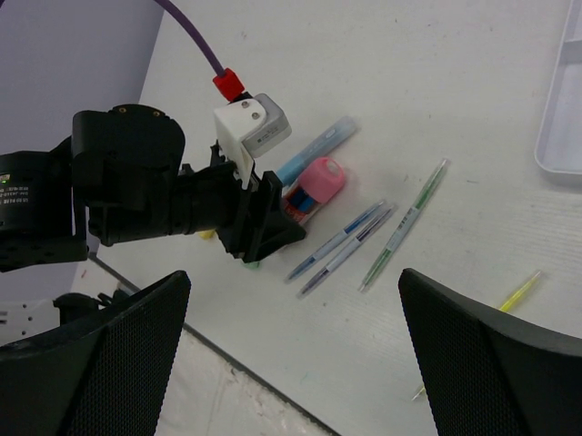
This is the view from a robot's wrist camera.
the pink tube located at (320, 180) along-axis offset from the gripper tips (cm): 18.8
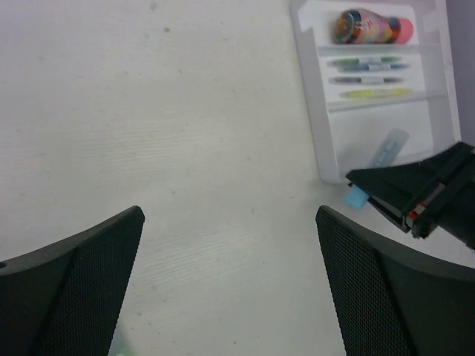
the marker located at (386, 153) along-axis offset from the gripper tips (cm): 23.3
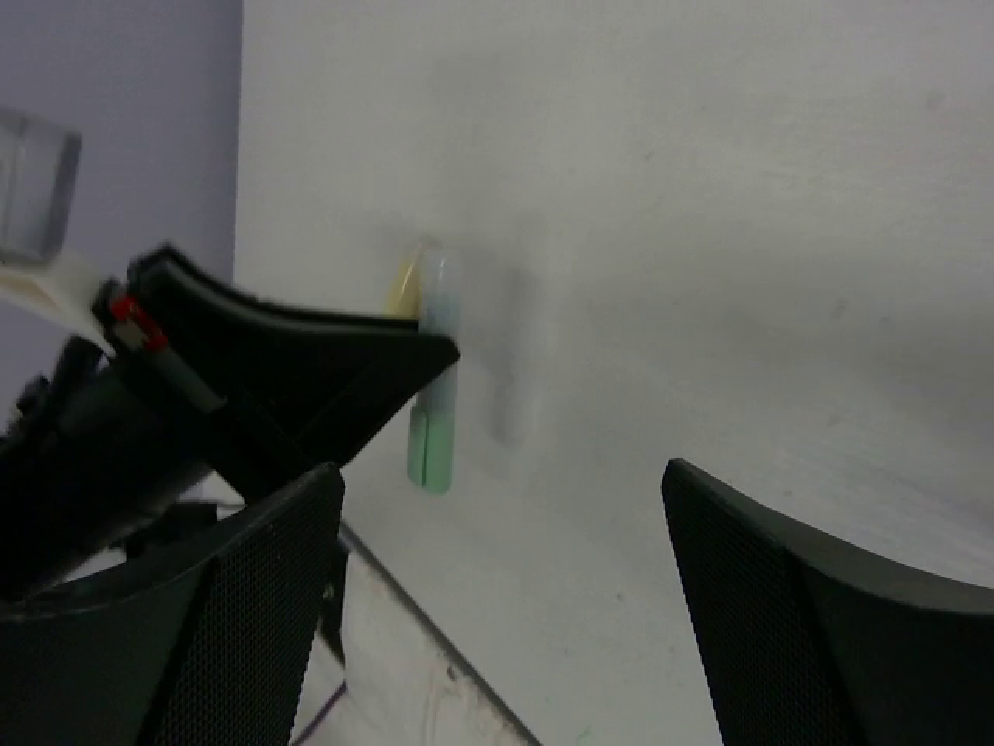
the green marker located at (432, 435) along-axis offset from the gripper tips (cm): 8.8
